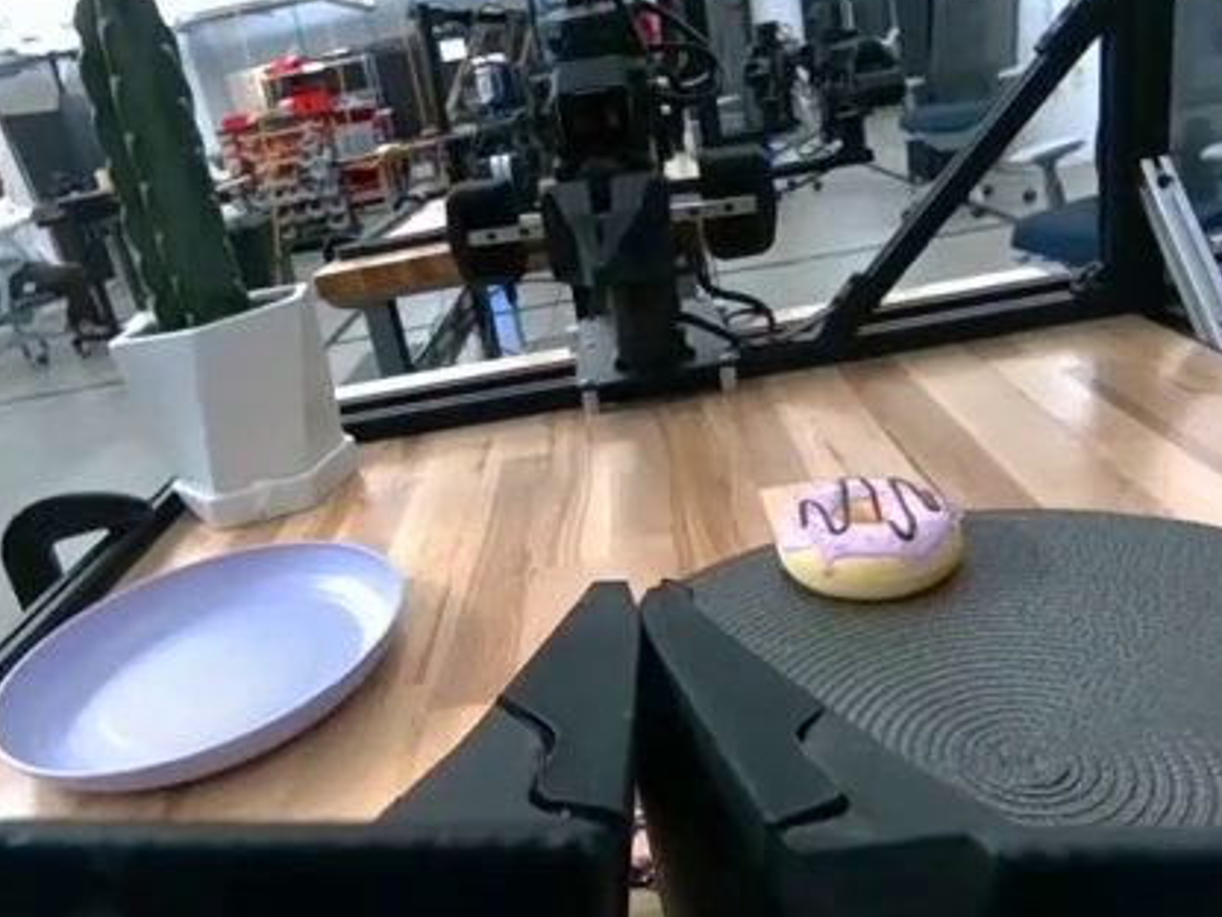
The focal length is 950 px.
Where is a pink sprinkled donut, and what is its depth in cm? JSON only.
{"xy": [868, 545], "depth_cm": 41.8}
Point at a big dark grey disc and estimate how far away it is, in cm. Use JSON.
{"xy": [1155, 671], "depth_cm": 34.3}
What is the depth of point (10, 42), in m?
3.914
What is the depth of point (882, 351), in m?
0.742
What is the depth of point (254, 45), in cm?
384.7
